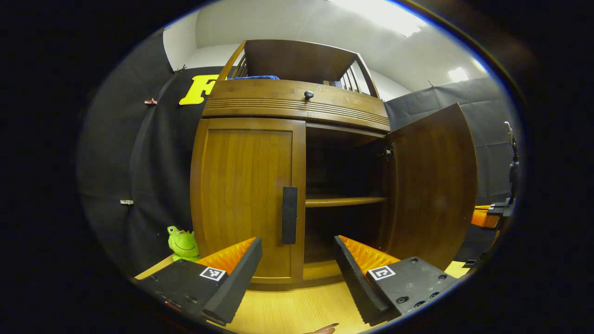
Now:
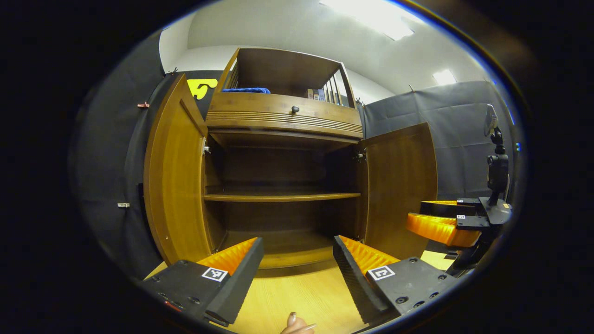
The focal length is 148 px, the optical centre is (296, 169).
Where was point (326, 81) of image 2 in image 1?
[342, 73]
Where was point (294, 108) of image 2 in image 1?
[307, 94]
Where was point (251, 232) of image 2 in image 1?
hidden
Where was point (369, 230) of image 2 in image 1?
[393, 241]
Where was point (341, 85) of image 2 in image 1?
[360, 76]
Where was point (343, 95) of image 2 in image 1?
[363, 87]
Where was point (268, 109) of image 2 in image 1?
[277, 95]
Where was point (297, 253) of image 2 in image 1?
[308, 265]
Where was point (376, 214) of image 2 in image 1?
[404, 222]
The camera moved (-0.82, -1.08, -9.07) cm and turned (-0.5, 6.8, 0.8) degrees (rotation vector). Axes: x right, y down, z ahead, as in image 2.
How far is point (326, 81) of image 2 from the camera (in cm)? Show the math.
Match in image 1: (342, 73)
Lens distortion: too large to triangulate
Depth by eye ≈ 80.1 cm
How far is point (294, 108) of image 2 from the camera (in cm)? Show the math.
Match in image 1: (307, 94)
Lens distortion: too large to triangulate
Depth by eye ≈ 44.1 cm
